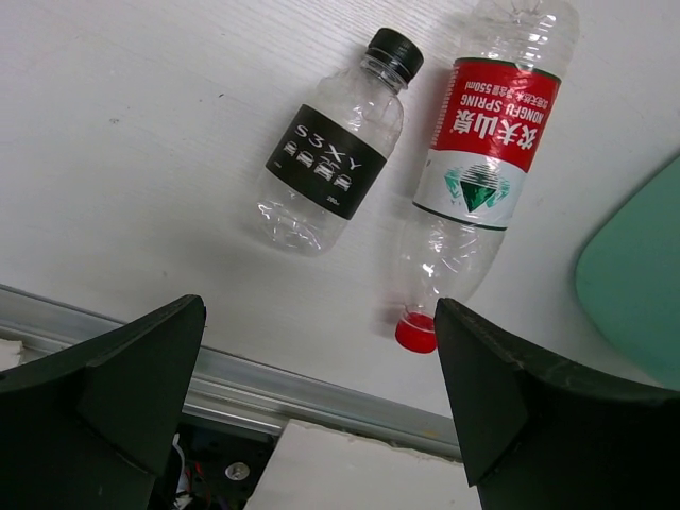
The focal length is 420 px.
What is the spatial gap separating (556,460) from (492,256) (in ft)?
0.705

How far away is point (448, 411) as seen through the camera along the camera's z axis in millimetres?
376

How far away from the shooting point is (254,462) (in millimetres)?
358

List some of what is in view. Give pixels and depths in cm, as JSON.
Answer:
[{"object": "black-labelled bottle", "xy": [335, 159], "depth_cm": 22.5}, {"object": "red-labelled bottle", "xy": [483, 149], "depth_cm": 23.5}]

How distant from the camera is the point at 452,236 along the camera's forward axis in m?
0.255

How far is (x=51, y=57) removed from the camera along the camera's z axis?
0.240 m

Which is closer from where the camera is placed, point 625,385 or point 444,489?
point 625,385

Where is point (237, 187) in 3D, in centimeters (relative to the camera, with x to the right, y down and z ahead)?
(-6.3, -4.8, 28.0)

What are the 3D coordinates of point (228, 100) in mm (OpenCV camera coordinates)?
(-65, -100, 261)

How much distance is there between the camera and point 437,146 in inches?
9.98

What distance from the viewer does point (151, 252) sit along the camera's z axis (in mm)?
287

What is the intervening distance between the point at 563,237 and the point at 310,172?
22.3 centimetres

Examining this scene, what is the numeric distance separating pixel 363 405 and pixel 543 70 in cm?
28.2

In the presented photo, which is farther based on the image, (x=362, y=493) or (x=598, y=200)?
(x=362, y=493)

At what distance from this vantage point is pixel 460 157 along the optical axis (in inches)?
9.51

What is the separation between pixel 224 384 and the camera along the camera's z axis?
13.36 inches
